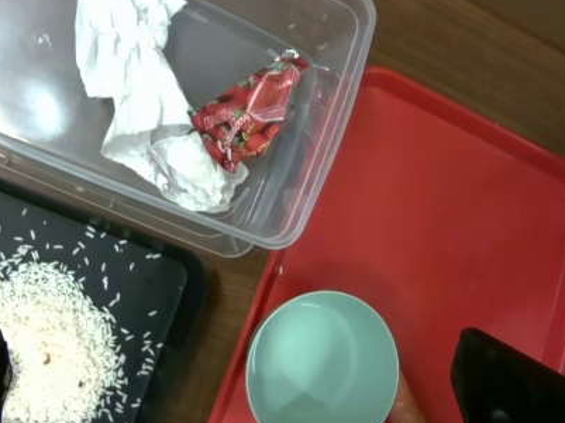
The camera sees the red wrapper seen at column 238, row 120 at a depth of 0.358 metres.
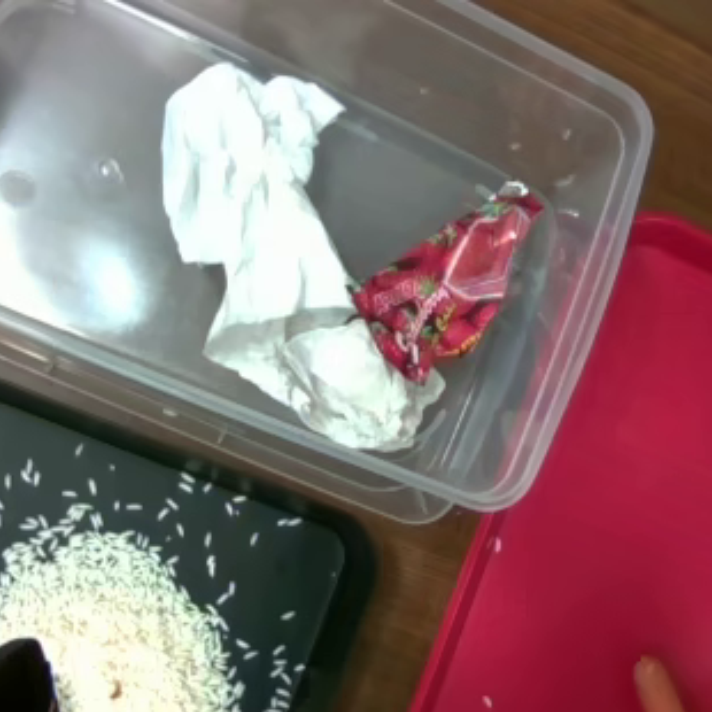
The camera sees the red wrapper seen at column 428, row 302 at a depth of 0.354 metres.
